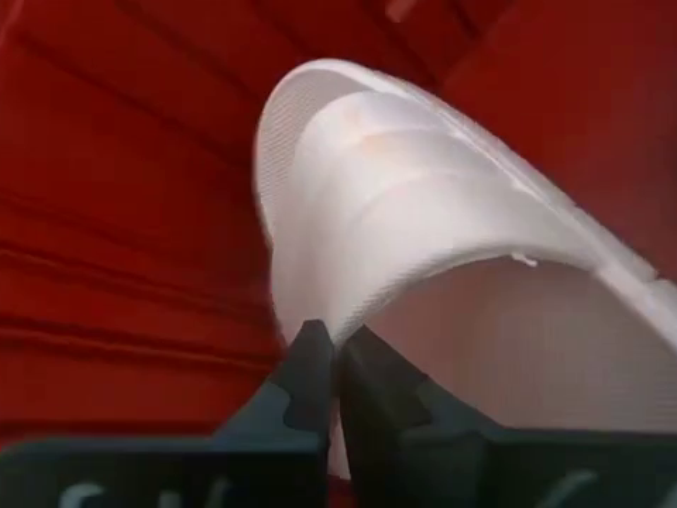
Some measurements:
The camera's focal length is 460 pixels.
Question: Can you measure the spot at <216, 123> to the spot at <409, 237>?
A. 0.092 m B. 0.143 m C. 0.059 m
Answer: B. 0.143 m

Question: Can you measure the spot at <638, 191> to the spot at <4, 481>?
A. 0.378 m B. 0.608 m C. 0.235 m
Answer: C. 0.235 m

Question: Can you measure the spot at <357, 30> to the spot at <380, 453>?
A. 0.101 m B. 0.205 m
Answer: B. 0.205 m

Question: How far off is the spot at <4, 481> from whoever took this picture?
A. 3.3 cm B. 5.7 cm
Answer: A. 3.3 cm

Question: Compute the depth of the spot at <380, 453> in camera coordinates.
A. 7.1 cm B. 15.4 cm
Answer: A. 7.1 cm

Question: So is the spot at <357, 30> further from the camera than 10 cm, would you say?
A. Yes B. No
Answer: A. Yes

